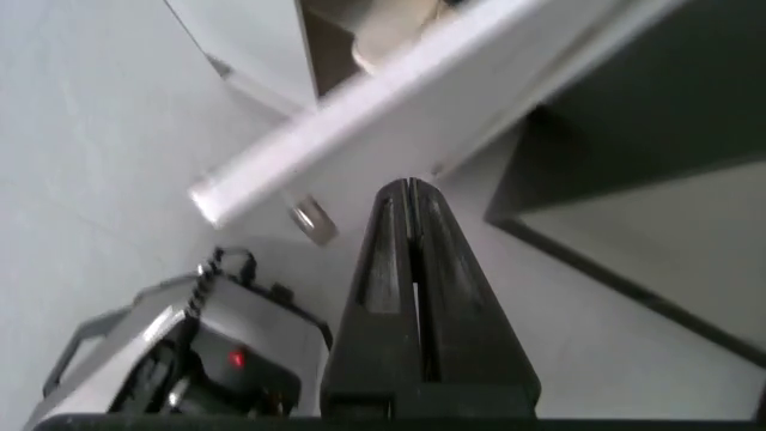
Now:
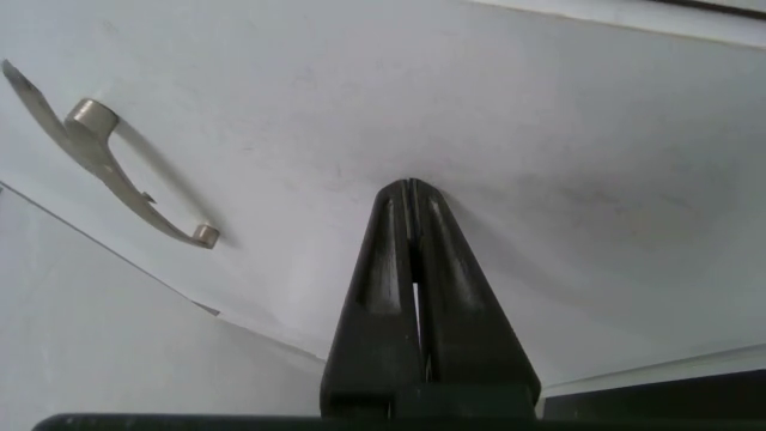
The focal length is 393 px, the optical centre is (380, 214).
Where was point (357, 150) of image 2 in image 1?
out of view
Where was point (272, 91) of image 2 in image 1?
out of view
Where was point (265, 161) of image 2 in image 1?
out of view
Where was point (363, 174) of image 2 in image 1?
out of view
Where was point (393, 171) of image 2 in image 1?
out of view
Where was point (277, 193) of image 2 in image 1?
out of view
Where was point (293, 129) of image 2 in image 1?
out of view
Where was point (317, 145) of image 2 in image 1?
out of view
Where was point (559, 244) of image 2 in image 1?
out of view
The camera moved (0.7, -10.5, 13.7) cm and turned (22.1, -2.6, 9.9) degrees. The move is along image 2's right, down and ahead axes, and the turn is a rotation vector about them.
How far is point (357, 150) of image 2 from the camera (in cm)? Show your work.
Match in image 1: out of view, so can't triangulate
Depth ≈ 16.8 cm
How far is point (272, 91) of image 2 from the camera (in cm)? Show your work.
Match in image 1: out of view, so can't triangulate
Depth ≈ 15.4 cm
